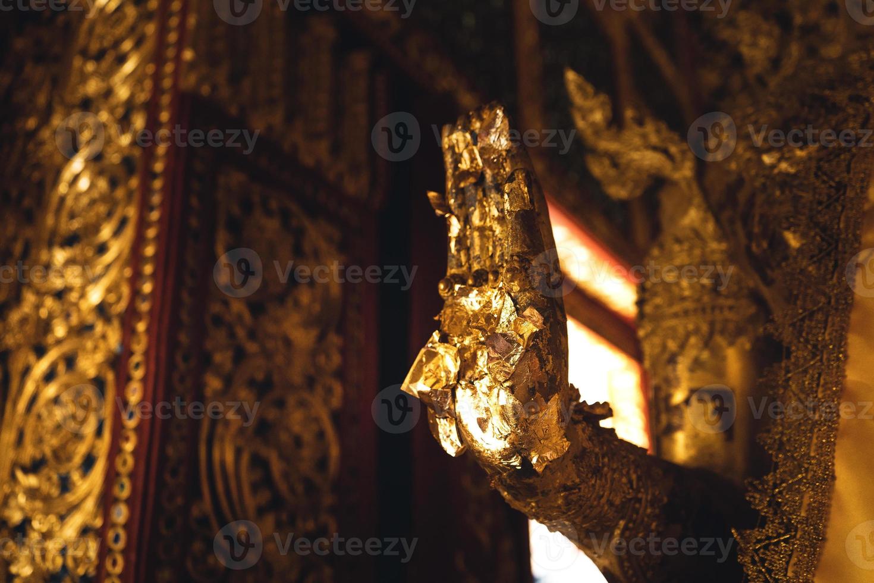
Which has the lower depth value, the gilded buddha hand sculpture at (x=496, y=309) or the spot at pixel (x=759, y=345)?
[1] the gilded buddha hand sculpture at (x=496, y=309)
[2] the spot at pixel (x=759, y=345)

[1]

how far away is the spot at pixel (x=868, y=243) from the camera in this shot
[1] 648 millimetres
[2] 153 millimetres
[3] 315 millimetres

[1]

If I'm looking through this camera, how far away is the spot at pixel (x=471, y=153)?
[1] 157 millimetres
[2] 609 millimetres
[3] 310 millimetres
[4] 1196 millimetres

[2]

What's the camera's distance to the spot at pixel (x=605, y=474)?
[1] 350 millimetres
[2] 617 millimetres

[2]

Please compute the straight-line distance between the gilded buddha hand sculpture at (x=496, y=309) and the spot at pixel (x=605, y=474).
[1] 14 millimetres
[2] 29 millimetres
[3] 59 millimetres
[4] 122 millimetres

[4]

